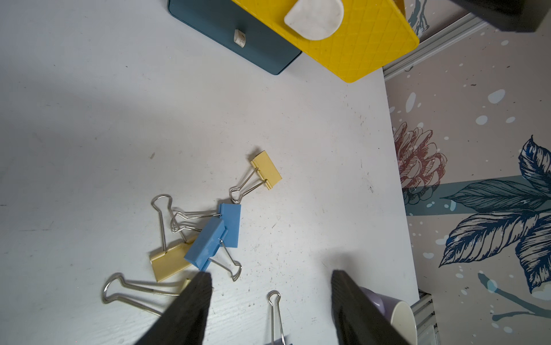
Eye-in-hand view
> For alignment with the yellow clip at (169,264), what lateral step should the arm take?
left 4.2 in
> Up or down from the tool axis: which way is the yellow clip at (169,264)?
down
